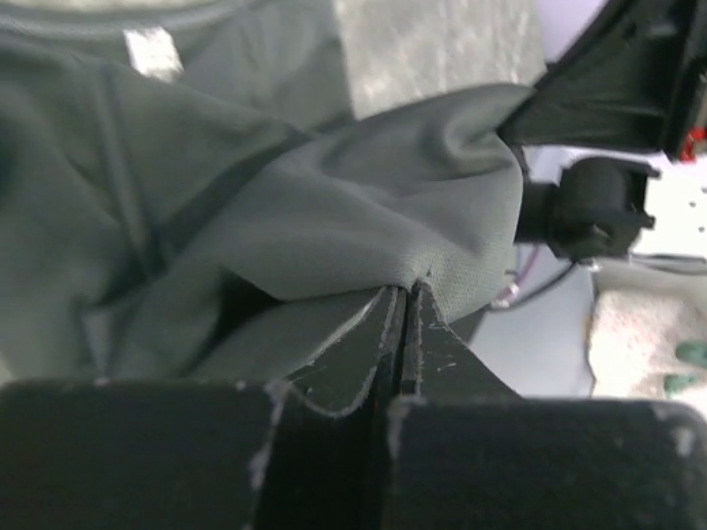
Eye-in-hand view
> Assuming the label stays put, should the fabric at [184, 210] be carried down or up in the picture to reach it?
up
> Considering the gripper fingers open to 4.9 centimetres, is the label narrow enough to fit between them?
Yes.
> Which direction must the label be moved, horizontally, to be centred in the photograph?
right
